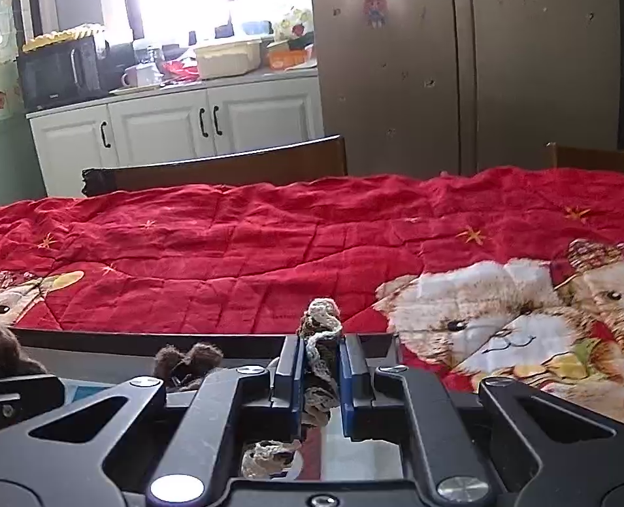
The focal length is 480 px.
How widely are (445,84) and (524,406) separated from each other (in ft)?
4.350

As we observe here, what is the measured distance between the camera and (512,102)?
125.4cm

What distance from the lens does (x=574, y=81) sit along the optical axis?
119.6 cm

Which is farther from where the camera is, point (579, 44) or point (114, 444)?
point (579, 44)

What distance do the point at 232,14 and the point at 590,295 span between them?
2.056 m

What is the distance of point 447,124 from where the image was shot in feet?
4.297

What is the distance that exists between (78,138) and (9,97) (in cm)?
48.9

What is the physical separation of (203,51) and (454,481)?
6.237ft

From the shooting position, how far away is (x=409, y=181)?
0.566m

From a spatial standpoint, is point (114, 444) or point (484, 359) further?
point (484, 359)

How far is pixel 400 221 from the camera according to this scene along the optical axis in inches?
18.64

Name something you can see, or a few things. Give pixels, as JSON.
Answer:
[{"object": "scrunchie", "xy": [319, 334]}]

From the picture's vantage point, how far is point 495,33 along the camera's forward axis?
117.9 centimetres

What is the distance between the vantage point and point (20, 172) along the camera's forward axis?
1.996m

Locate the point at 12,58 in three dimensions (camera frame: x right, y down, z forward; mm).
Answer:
(-1434, -903, 1860)

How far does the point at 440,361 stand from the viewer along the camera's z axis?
0.946ft

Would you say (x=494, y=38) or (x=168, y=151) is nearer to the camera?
(x=494, y=38)

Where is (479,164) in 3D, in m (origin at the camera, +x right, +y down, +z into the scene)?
(0.488, -0.255, 1.343)
